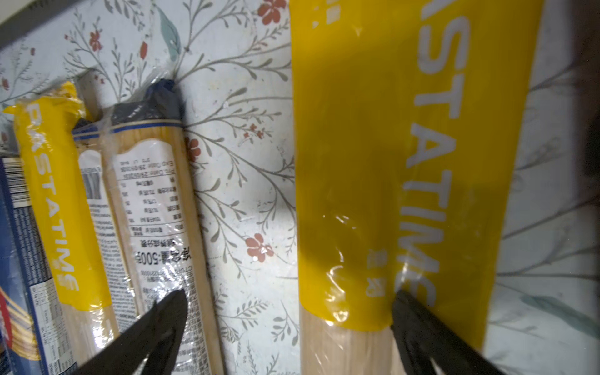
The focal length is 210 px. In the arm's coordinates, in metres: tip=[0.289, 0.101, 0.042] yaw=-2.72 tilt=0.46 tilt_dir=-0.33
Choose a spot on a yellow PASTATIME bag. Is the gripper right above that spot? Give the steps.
Yellow PASTATIME bag: at (47, 117)
Spot straight below the gripper: (306, 263)
Gap right in the image: about -0.176 m
Gap up in the image: about 0.082 m
Image right, in the arm's axes = (cos(yaw), sin(yaw)) = (cos(-2.72), sin(-2.72)) = (-0.912, -0.409)
Image up, in the arm's axes = (-sin(yaw), cos(yaw)) = (0.409, -0.912)
Move = gap right * image right + gap up * image up = -0.176 * (-0.912, -0.409) + 0.082 * (0.409, -0.912) = (0.194, -0.003) m
Goal = tip + move = (0.289, 0.101) + (0.194, -0.003) = (0.483, 0.098) m
Length of the move = sqrt(0.194^2 + (-0.003)^2) = 0.194 m
Lined up (within 0.02 m)? 0.194 >= 0.02, so no
